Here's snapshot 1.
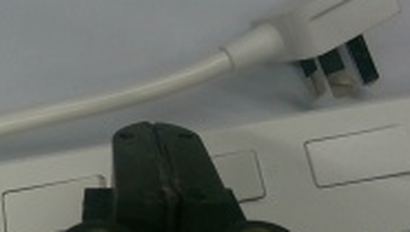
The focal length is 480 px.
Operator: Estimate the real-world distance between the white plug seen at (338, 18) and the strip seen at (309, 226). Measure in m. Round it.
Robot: 0.06
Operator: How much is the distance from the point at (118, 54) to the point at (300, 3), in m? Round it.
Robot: 0.06
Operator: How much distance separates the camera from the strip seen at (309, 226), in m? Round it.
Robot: 0.14
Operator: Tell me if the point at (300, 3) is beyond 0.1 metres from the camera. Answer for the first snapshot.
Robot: Yes.
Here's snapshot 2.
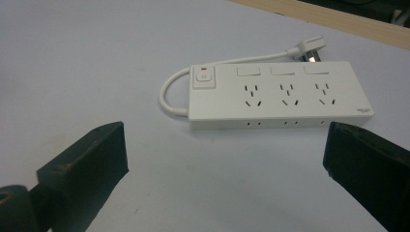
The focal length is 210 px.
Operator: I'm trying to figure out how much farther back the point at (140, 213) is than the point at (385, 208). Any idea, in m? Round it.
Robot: 0.14
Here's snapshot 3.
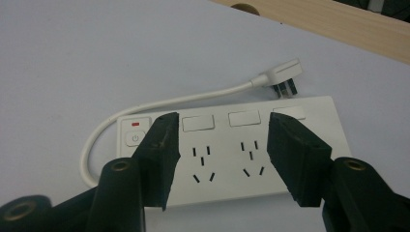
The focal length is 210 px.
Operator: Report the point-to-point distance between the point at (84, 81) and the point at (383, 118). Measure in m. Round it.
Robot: 0.33
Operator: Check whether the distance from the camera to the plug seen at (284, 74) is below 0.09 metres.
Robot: No.
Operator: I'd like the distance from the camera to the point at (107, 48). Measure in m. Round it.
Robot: 0.25
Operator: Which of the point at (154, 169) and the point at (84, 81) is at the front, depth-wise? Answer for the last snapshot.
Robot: point at (154, 169)
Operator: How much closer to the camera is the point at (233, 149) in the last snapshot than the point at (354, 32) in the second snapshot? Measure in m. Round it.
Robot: 0.18
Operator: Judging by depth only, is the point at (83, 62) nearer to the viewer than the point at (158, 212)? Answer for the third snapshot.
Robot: No.
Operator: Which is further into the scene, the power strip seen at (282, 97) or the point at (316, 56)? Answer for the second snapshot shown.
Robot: point at (316, 56)
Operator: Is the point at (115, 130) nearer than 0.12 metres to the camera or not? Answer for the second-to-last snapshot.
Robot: Yes.
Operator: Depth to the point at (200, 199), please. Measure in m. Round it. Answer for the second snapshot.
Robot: 0.22
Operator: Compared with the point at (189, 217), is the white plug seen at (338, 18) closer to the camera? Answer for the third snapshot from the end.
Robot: No.
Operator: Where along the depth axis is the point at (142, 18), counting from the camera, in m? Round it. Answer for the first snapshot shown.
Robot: 0.18
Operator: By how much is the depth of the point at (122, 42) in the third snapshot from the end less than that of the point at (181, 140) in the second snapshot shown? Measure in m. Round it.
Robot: 0.08
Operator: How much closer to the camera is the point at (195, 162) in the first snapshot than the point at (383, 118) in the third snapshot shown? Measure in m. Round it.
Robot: 0.14
